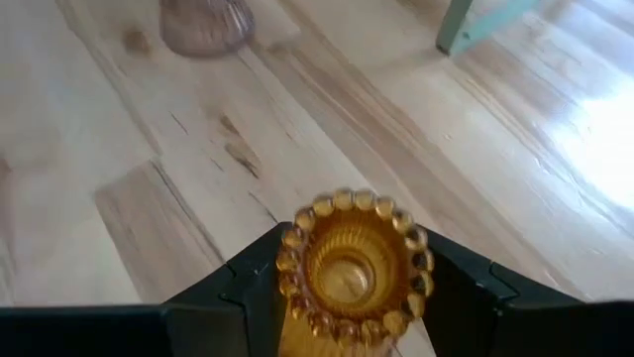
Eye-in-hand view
lateral offset of the amber-orange candle stick holder @ [349, 270] from the gripper fingers? (in centimetres) 0.3 centimetres to the left
